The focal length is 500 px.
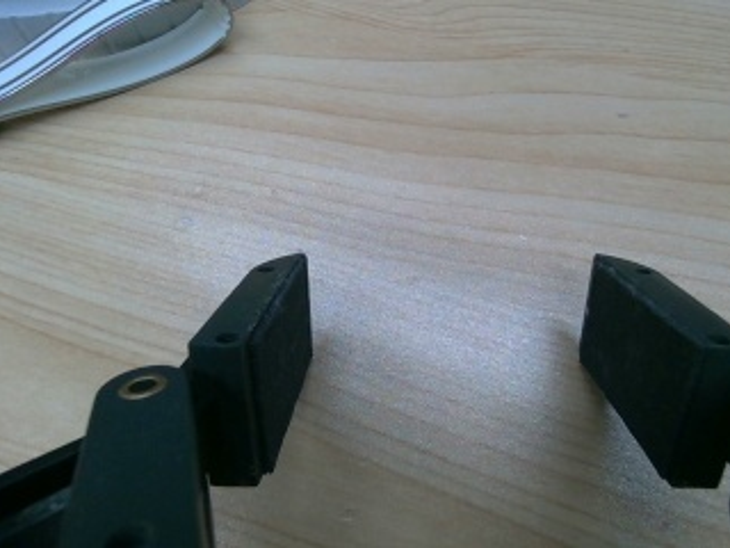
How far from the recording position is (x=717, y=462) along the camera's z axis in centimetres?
6.4

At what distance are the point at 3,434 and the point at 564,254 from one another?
0.414 ft

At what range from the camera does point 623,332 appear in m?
0.08

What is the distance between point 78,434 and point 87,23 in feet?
0.35

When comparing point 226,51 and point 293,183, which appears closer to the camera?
point 293,183

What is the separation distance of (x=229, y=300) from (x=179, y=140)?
3.22 inches

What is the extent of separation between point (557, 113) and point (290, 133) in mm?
76

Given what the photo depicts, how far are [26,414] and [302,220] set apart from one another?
0.07m

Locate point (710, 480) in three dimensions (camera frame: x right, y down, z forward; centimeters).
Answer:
(4.9, 2.9, 6.6)

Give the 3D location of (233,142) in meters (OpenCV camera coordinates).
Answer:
(-0.036, -0.036, 0.140)

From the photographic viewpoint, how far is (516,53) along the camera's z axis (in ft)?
0.50

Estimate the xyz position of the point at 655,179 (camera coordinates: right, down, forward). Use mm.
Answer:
(77, -25, 125)

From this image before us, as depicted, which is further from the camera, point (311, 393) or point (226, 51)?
point (226, 51)

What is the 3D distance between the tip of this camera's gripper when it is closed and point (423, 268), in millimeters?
11

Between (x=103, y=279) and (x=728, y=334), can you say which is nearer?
(x=728, y=334)

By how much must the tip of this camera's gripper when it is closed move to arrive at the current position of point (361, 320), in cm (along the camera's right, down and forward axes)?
(-1.9, 0.4, 0.0)

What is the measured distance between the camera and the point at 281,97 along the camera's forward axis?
14.8cm

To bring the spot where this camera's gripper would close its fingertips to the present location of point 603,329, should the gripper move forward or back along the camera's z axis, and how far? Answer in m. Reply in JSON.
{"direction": "back", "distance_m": 0.028}

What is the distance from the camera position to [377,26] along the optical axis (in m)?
0.16

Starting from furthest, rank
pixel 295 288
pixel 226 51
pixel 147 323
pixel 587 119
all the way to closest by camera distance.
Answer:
pixel 226 51, pixel 587 119, pixel 147 323, pixel 295 288

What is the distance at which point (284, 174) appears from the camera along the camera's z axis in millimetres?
133

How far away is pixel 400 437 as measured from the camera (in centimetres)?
9.8

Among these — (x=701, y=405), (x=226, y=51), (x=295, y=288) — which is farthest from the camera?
(x=226, y=51)

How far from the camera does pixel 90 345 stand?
11.4 centimetres

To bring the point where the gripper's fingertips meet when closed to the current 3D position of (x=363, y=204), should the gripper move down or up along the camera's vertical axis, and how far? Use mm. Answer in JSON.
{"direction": "up", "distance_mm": 24}

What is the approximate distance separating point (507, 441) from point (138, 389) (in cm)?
6.7

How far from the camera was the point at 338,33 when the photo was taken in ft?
0.53
